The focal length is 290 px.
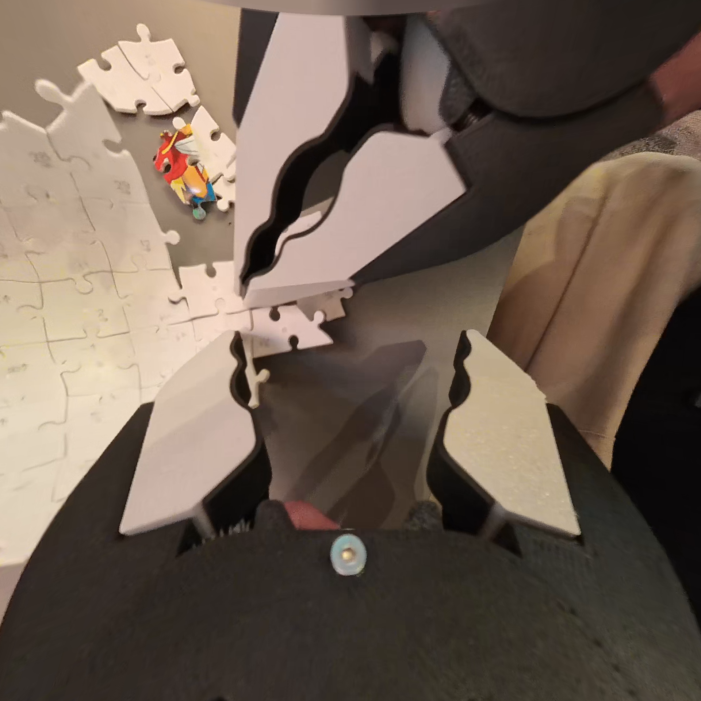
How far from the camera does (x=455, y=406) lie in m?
0.103

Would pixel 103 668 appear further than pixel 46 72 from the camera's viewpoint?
No

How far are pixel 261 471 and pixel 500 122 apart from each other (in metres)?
0.095

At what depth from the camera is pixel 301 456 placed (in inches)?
5.79

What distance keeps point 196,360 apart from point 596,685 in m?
0.113

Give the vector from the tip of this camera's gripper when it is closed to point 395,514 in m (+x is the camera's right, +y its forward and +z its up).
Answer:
(0.023, 0.008, -0.094)

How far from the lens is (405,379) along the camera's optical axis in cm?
15.5

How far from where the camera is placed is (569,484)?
0.063 meters

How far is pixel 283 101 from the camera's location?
0.078m

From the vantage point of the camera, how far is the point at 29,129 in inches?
3.56

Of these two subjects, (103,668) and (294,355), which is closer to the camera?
(103,668)

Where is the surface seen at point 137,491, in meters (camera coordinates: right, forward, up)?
(-0.045, 0.062, -0.030)

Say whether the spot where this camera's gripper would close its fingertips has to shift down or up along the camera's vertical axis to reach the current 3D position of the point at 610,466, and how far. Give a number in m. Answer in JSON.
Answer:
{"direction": "down", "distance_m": 0.070}

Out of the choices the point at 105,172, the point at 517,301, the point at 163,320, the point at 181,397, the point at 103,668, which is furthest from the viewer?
the point at 517,301

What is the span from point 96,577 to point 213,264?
123 millimetres

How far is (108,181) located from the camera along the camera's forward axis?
10.9 cm

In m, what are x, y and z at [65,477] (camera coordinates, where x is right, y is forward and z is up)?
(-0.096, 0.099, -0.043)

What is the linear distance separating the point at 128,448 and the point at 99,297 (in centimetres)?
7.9

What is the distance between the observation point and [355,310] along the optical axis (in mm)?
154

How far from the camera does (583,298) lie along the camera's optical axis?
177 mm

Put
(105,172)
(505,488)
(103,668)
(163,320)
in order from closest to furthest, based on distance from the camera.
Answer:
(103,668), (505,488), (105,172), (163,320)

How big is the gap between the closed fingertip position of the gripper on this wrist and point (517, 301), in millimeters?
111

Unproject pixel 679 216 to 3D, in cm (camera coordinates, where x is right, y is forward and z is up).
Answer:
(19.8, 17.7, 8.1)

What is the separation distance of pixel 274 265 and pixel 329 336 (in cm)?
5.4

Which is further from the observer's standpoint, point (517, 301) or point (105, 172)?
point (517, 301)

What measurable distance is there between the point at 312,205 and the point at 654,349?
197 mm

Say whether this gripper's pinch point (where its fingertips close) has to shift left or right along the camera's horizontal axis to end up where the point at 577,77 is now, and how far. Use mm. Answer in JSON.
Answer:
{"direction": "right", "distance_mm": 39}
